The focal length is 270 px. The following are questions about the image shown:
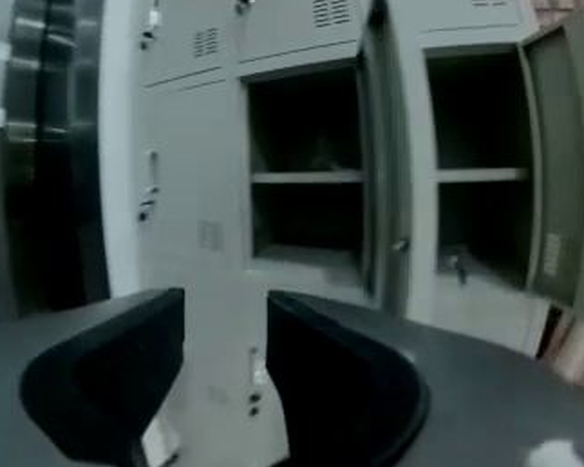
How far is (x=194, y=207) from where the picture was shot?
59.8cm

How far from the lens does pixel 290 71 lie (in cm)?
47.3

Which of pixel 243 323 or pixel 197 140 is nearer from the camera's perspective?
pixel 197 140

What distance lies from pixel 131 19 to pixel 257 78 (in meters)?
0.481

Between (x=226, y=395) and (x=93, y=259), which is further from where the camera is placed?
(x=226, y=395)

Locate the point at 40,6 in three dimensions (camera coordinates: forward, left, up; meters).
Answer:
(0.383, 0.708, 0.614)

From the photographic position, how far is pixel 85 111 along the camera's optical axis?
0.468 meters

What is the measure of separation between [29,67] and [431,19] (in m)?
0.976

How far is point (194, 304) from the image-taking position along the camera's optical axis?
66.2 centimetres

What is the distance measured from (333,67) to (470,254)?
551 millimetres

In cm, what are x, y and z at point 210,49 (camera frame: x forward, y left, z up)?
(49.5, 17.0, 40.5)

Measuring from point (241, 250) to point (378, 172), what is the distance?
12.39 inches

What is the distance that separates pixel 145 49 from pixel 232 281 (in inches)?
25.37

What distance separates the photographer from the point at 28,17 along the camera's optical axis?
0.365m

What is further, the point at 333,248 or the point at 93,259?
the point at 333,248

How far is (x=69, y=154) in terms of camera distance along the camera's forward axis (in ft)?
1.521

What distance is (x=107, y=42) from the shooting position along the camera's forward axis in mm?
476

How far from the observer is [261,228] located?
658 mm

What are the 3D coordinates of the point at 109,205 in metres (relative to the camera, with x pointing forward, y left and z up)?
(0.592, 0.454, 0.049)

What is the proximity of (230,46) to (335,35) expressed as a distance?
229 mm

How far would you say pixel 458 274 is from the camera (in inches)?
22.14
